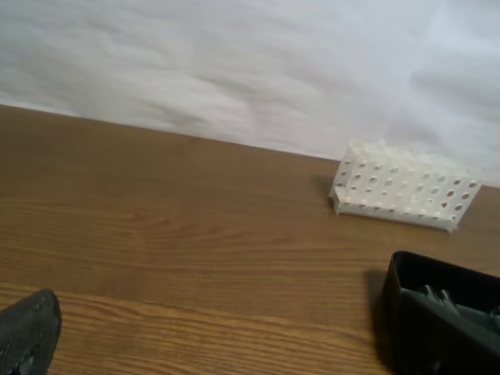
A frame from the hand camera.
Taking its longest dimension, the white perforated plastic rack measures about 18.8 cm.
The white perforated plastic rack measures 9.8 cm across.
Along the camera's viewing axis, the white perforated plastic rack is 46.3 cm out.
